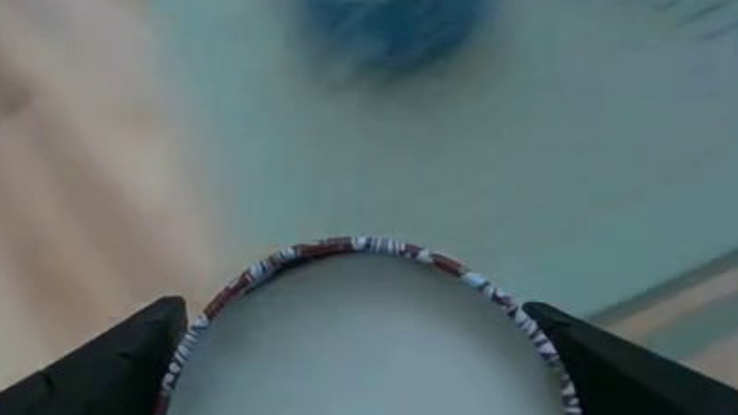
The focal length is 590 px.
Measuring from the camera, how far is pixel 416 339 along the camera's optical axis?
0.08 metres

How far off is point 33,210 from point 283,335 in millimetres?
341

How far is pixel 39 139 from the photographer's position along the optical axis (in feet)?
1.25

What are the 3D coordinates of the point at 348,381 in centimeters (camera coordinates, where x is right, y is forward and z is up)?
(-0.3, 7.6, -2.3)

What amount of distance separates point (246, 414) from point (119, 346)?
0.82 inches

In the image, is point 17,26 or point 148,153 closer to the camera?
point 148,153

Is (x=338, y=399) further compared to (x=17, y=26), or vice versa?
(x=17, y=26)

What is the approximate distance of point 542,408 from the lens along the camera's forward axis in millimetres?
78

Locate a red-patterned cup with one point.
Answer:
[365,404]

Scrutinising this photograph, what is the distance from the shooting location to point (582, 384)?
0.291ft

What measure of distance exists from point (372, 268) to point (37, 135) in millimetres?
385

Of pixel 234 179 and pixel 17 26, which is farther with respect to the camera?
pixel 17 26

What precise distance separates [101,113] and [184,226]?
4.67 inches

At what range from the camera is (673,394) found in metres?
0.07

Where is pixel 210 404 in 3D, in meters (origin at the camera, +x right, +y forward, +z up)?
(-0.021, 0.075, -0.026)

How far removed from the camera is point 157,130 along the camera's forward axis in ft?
1.24

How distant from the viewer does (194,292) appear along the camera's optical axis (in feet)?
1.03

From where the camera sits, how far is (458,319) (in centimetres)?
8.0
